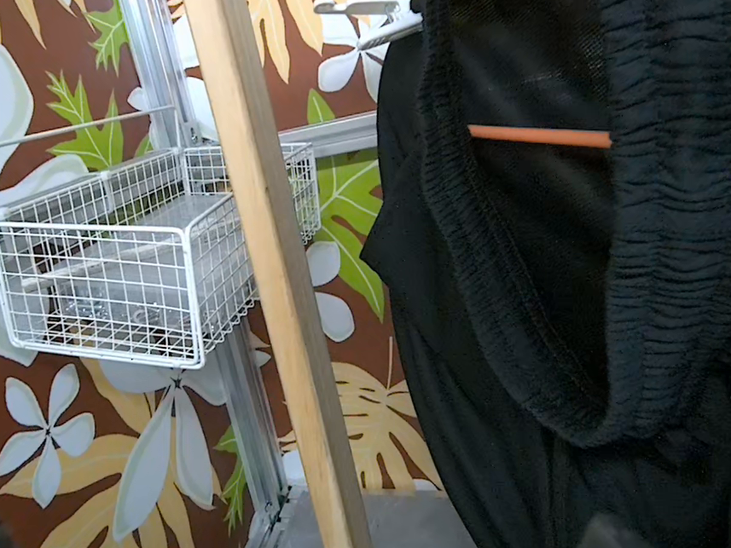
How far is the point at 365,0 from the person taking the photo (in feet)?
1.69

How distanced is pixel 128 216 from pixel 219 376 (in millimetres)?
256

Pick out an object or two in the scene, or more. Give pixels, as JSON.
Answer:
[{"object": "whitish clip", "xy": [356, 10]}]

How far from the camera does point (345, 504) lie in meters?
0.33

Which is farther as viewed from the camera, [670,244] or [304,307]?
[304,307]

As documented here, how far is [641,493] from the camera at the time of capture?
0.33 meters

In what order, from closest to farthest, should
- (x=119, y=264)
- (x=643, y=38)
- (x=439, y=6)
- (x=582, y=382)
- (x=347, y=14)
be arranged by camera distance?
(x=643, y=38) → (x=439, y=6) → (x=582, y=382) → (x=119, y=264) → (x=347, y=14)

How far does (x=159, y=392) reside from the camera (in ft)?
1.86

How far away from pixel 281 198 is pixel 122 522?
1.218ft

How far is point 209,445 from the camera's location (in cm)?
65.2

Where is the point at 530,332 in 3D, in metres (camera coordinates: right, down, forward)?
(0.087, 0.029, 0.328)

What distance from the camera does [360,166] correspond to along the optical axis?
23.25 inches

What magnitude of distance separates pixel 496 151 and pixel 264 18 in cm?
33.1

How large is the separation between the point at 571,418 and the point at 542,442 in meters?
0.06

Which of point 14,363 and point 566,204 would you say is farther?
point 14,363

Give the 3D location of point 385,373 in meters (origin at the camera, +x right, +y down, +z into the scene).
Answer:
(0.019, 0.105, 0.677)

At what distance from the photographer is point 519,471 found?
38.9 cm

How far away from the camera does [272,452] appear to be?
0.73 m
